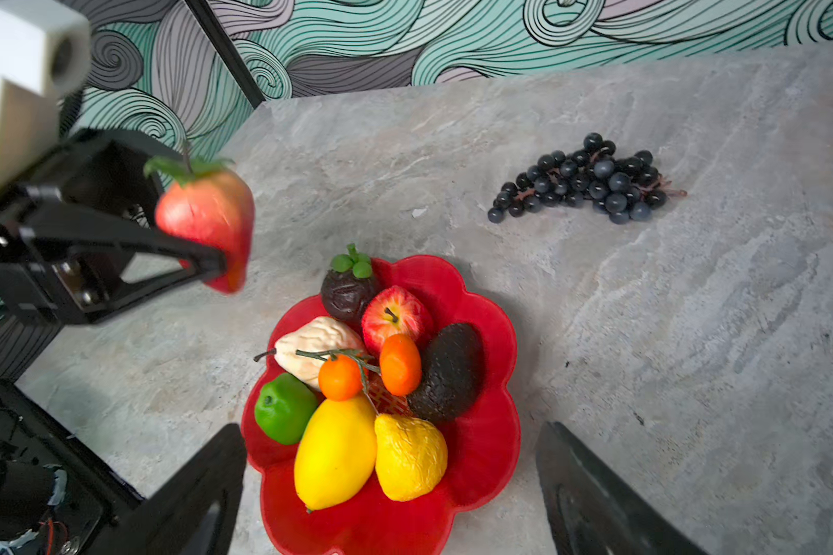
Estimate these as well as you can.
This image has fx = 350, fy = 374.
Q: Making a collage where they overlap and the real depth order is kept, which of the smooth yellow lemon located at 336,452 or the strawberry located at 206,209 goes behind?
A: the smooth yellow lemon
Q: In a horizontally flipped copy of this image, which side of the smooth yellow lemon would the strawberry located at 206,209 be on, left or right?
A: right
Q: If the strawberry located at 206,209 and the smooth yellow lemon traded places, would the smooth yellow lemon end up to the left or right of the strawberry located at 206,209?
A: left
Q: Suppose a radar at the camera lens pinged once. Would the echo off the strawberry located at 206,209 arrive after the echo off the smooth yellow lemon?
A: no
